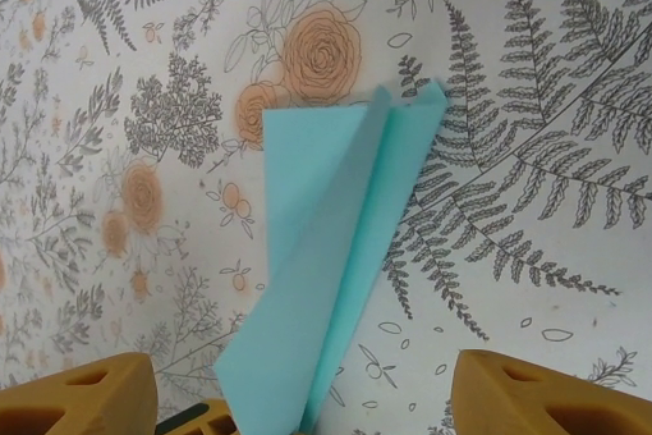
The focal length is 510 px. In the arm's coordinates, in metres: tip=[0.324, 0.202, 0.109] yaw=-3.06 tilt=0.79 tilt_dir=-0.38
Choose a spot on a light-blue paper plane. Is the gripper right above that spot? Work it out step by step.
Light-blue paper plane: pixel (344, 164)
Going straight down, the gripper lands at: (499, 269)
Gap right in the image ≈ -0.046 m
Gap up in the image ≈ 0.034 m
Image right, in the arm's axes = (cos(yaw), sin(yaw)) = (cos(-3.06), sin(-3.06)) = (-0.997, -0.082)
Image up, in the arm's axes = (-sin(yaw), cos(yaw)) = (0.082, -0.997)
Move = gap right × image right + gap up × image up = -0.046 × (-0.997, -0.082) + 0.034 × (0.082, -0.997) = (0.049, -0.030) m
New position = tip + move = (0.324, 0.202) + (0.049, -0.030) = (0.373, 0.172) m
Distance to move = √(0.049² + (-0.030)²) = 0.057 m
Lined up (within 0.02 m)? 0.057 ≥ 0.02, so no
